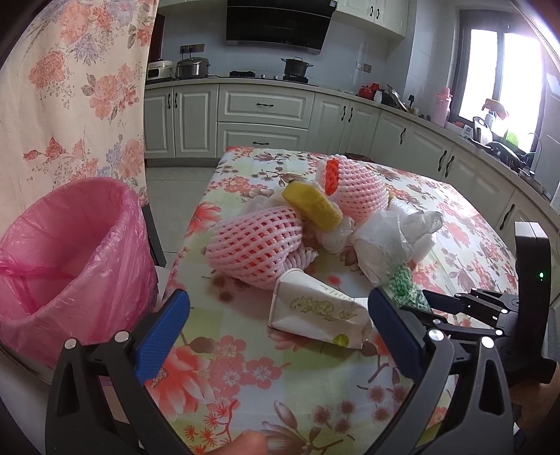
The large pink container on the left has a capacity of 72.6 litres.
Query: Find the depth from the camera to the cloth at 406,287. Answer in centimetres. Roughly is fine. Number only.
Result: 20
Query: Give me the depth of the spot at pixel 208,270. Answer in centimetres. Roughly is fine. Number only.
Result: 23
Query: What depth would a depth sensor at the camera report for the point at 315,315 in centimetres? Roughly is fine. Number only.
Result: 17
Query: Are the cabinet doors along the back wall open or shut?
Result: They are shut.
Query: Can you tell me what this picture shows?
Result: A kitchen with a table under a floral cloth, holding a pile of crumpled paper or plastic items and a white rounded object, with a large pink container to the left and black gripper parts in the foreground.
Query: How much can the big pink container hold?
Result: The big pink container can hold 72.6 litres.
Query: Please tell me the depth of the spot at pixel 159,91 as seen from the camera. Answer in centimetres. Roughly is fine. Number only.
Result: 126
